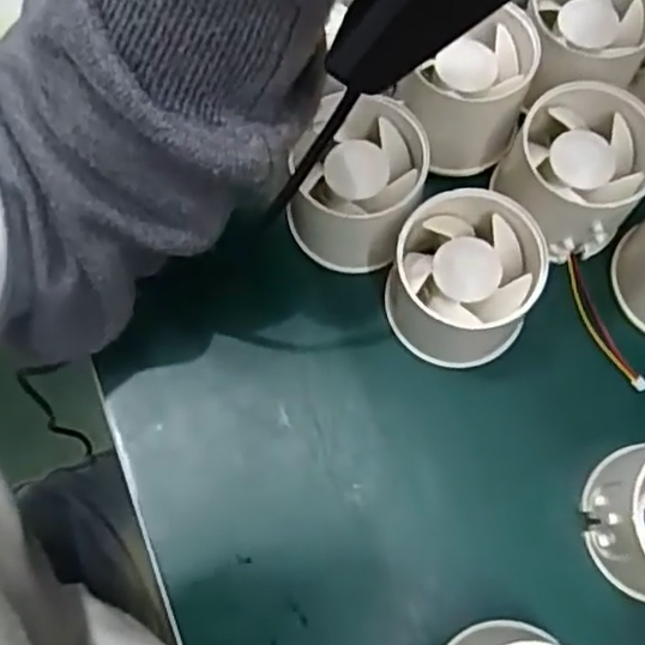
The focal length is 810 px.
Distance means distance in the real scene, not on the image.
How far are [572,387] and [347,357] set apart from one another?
8.9 cm

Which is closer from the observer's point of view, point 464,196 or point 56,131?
point 56,131

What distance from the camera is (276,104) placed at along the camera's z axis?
0.233 meters

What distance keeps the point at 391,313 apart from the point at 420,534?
83 millimetres

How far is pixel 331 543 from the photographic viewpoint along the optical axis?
11.79 inches

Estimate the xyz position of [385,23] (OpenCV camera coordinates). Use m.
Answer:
(0.013, -0.062, 0.163)

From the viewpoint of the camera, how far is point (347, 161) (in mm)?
297

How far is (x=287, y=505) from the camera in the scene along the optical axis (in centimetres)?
30.4

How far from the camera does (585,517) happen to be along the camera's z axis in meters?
0.298

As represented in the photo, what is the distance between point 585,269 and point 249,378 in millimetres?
143

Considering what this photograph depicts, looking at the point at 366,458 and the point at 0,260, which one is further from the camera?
the point at 366,458

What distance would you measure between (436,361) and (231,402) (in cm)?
8.1

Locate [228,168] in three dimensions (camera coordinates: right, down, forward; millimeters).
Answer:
(-26, -43, 222)

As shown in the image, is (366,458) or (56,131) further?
(366,458)

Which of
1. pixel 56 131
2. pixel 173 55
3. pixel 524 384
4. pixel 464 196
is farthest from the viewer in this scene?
pixel 524 384

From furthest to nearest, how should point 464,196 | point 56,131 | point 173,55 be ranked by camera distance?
point 464,196, point 56,131, point 173,55

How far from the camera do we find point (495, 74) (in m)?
0.305

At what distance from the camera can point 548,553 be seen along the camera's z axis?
29.7cm

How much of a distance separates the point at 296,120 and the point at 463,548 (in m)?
0.166

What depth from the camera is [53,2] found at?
20.7 centimetres

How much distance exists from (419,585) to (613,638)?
7.0 cm

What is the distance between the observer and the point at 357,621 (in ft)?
0.962

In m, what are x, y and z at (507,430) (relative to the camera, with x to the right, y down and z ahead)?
(0.071, 0.041, 0.312)
